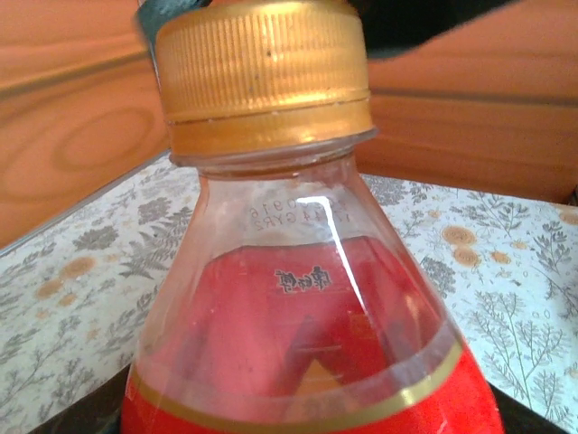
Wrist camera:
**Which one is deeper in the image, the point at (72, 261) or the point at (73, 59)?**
point at (73, 59)

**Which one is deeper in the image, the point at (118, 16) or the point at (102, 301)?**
point at (118, 16)

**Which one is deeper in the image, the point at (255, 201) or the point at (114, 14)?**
point at (114, 14)

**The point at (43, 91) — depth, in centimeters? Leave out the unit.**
53.1

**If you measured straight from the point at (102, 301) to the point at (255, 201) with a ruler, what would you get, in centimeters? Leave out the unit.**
39.3

